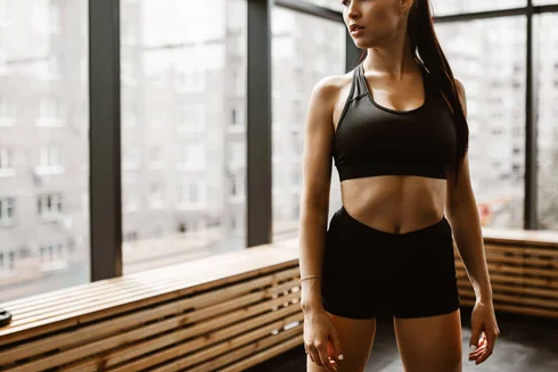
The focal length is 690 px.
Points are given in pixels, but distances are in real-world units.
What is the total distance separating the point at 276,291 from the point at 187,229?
1.93 ft

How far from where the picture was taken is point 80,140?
3.15 meters

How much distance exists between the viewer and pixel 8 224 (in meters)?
2.83

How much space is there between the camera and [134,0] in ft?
11.1

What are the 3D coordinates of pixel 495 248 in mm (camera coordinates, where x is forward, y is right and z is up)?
(4739, 1485, -428)

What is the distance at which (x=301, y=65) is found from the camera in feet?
15.3

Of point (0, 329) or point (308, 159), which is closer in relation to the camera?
point (308, 159)

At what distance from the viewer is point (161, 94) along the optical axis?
352cm

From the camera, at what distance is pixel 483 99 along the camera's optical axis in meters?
5.15

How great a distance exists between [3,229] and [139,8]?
1.28m

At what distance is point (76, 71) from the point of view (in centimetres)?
313

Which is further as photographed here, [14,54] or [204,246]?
[204,246]

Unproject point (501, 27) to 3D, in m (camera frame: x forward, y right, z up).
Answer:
(5.03, 1.63, 1.16)

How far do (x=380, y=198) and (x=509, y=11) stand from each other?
3922 mm

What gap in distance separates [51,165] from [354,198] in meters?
1.87

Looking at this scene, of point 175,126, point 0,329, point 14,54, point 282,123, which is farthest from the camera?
point 282,123

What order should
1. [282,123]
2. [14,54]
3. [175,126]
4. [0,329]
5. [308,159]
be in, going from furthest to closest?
[282,123] > [175,126] > [14,54] > [0,329] > [308,159]

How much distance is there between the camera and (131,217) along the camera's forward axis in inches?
133

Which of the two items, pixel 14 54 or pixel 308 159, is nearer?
pixel 308 159

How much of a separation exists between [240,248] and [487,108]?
2214 millimetres

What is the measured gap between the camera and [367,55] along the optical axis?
1661mm

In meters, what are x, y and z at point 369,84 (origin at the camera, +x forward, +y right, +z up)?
(1.58, 0.21, 0.23)

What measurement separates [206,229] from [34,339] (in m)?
1.56
